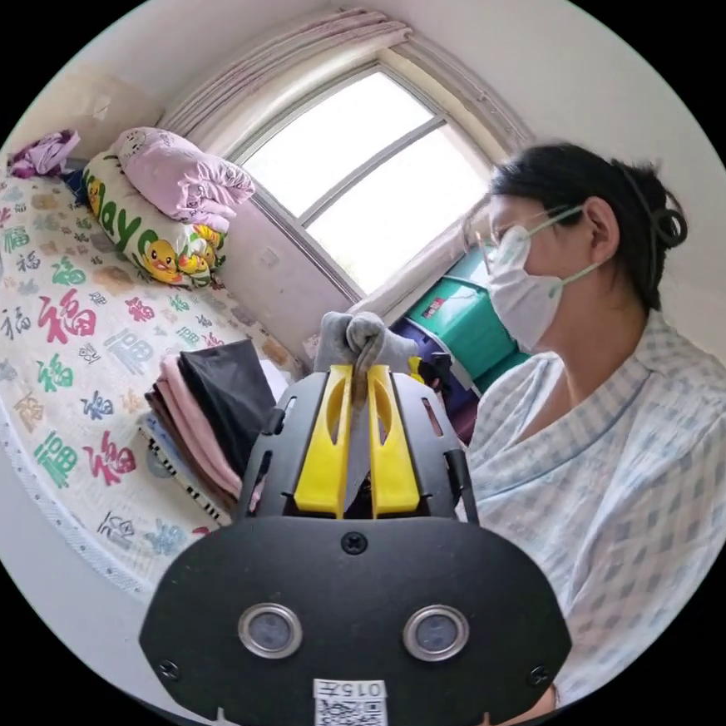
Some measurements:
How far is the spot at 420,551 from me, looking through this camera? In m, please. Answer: 0.044 m
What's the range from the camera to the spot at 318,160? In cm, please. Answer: 117.0 cm
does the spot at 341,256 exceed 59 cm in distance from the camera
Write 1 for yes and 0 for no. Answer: 1
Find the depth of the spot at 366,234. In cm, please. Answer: 138.5 cm
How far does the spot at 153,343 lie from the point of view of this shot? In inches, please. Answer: 22.6 in
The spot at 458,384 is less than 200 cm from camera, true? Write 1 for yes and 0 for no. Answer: 1
